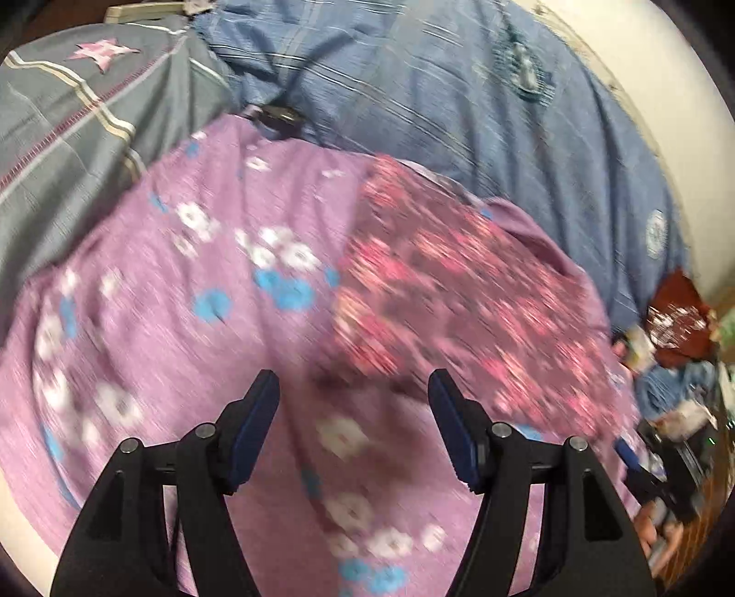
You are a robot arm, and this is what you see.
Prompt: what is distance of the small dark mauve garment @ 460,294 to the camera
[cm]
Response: 24.4 cm

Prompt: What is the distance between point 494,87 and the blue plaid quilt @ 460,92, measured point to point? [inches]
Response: 2.5 in

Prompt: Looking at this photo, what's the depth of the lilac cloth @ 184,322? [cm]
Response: 13.4 cm

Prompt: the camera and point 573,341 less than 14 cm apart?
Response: No

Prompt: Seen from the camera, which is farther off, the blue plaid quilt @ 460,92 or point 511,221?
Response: Point 511,221

